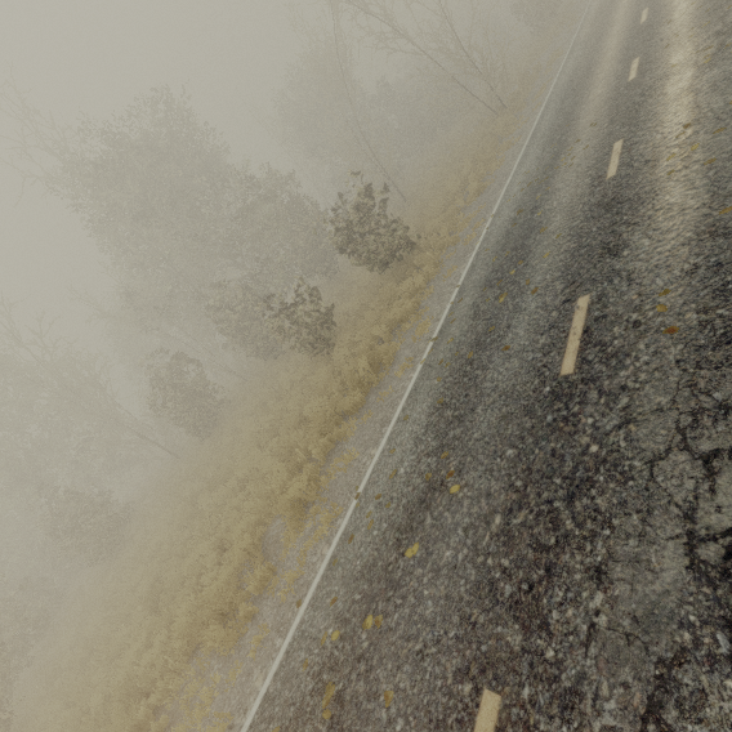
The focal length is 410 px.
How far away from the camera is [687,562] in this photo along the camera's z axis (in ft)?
9.82

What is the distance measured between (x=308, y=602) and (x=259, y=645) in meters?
1.39

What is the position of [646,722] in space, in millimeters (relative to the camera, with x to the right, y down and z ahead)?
(1792, 2273, 2603)

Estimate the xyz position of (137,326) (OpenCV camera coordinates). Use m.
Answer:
(-12.73, -2.20, 23.16)

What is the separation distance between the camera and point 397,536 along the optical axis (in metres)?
5.59

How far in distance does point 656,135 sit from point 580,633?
850 centimetres

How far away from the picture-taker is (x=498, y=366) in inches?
253

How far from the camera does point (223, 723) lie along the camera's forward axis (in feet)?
19.6

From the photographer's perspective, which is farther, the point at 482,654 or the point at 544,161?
the point at 544,161

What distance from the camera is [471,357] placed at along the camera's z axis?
728 centimetres

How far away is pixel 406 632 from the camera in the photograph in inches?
174

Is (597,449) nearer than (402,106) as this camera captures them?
Yes

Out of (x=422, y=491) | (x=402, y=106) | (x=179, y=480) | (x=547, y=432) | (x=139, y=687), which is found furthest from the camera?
(x=402, y=106)

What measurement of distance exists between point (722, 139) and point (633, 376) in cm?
450

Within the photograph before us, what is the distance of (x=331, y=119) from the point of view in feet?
102

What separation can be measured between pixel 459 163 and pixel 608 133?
1313 cm

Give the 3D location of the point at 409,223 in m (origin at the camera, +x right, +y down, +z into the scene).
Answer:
(2.09, -6.84, 19.77)

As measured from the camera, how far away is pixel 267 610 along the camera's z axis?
724 centimetres

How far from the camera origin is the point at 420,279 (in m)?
12.4

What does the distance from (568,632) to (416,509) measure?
2.56 m

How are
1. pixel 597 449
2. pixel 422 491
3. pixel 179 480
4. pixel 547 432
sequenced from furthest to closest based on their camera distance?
pixel 179 480
pixel 422 491
pixel 547 432
pixel 597 449

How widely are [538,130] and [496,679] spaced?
15905 mm
